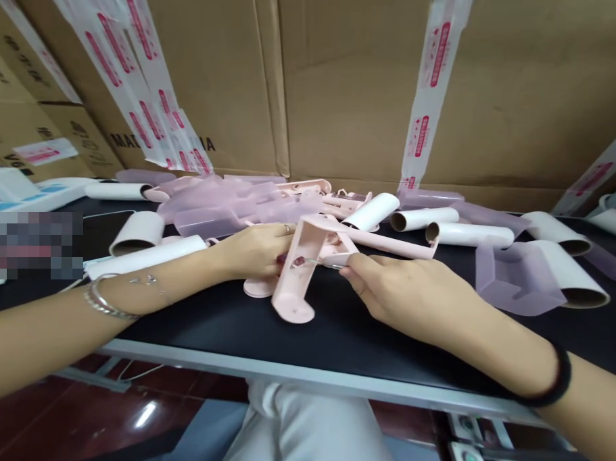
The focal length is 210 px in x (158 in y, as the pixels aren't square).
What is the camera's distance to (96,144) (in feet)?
1.559

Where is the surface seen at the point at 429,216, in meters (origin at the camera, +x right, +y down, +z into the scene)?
(0.188, -0.028, 0.318)

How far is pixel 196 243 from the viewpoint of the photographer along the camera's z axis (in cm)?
25.7

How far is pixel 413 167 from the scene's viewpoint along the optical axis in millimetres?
394

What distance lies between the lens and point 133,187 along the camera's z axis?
0.420 m

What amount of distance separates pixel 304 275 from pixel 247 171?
0.362 metres

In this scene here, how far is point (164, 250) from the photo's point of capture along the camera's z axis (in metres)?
0.247

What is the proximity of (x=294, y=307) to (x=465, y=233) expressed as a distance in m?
0.257

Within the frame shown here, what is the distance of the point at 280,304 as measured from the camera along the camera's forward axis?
0.668ft

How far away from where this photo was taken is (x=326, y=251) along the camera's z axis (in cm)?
27.7

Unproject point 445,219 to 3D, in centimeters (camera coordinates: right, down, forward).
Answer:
(21.6, -2.2, 32.2)

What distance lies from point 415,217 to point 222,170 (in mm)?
415

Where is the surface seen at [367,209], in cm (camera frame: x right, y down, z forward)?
(9.1, -4.3, 32.0)

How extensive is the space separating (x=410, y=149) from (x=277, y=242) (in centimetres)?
34.5

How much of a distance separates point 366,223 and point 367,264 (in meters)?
0.162

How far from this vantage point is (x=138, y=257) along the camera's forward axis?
9.24 inches

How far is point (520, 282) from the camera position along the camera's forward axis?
238 millimetres

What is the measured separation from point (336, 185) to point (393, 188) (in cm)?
11.9
